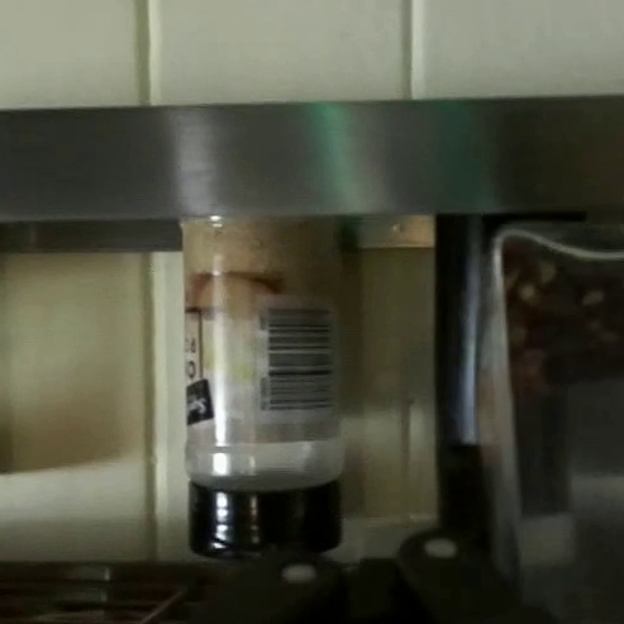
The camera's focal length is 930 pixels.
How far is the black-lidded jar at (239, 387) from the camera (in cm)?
24.3
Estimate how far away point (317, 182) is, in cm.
20.7
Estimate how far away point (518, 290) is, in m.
0.157
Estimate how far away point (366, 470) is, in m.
0.295
